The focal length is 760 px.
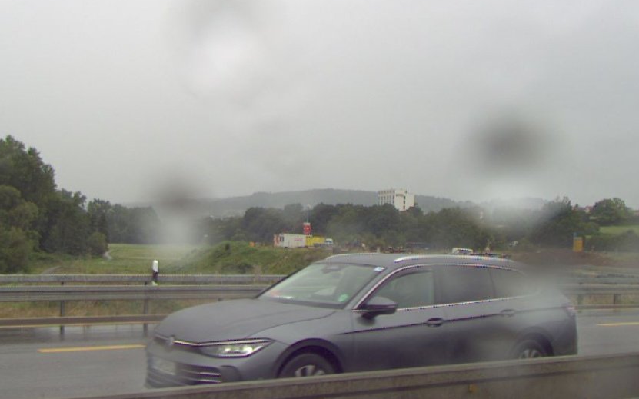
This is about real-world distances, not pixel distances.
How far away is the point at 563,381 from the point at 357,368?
1897 mm

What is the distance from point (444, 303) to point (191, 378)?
2.43m

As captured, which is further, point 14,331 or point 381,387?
point 14,331

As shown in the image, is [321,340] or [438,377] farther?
[321,340]

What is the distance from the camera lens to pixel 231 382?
6.73 m

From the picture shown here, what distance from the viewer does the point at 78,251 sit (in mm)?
16156

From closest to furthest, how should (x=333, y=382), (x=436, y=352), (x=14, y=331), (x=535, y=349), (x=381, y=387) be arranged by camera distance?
(x=333, y=382), (x=381, y=387), (x=436, y=352), (x=535, y=349), (x=14, y=331)

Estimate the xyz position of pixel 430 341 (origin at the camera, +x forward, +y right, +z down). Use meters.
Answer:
(6.33, 0.90, 1.12)

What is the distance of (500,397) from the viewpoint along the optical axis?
6422 mm

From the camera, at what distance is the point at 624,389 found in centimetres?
753

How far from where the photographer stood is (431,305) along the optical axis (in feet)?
23.4

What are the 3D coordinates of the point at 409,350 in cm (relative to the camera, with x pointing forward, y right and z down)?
(695, 80, 131)

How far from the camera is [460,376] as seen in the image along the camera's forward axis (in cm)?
609

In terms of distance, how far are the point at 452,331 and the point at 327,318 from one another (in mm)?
1102

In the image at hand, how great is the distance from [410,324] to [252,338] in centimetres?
146

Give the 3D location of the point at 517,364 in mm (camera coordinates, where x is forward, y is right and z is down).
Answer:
(6434, 1612, 1315)

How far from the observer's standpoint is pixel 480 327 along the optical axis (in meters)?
7.59

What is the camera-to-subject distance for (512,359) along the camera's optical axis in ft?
21.4

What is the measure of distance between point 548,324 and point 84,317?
10.3 metres

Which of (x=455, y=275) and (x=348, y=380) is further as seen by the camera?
(x=455, y=275)

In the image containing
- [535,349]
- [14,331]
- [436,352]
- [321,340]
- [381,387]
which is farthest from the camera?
[14,331]

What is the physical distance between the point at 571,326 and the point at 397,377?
3.64m

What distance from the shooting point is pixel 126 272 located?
16750 mm
